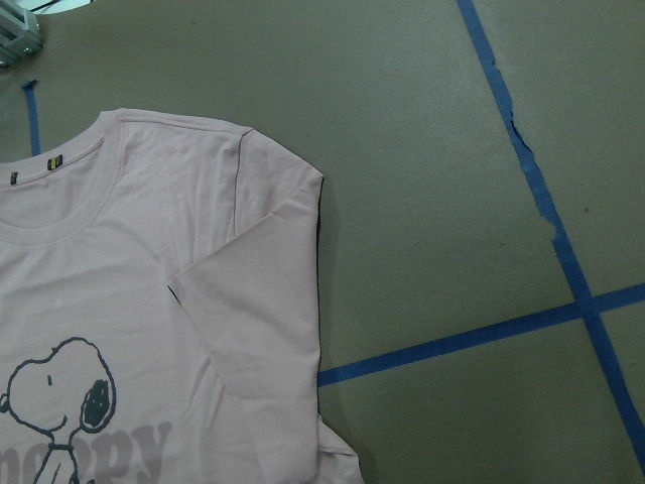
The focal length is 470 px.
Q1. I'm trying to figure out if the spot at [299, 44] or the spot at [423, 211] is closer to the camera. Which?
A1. the spot at [423, 211]

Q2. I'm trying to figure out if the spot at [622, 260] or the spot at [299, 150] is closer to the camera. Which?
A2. the spot at [622, 260]

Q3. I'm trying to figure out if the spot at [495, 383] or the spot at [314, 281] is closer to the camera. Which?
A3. the spot at [495, 383]

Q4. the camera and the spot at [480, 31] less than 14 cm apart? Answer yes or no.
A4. no

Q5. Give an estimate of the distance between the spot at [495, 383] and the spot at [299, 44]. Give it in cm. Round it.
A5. 29 cm

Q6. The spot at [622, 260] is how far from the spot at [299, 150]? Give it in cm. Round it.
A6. 23 cm

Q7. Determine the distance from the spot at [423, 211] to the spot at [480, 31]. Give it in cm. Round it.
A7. 14 cm

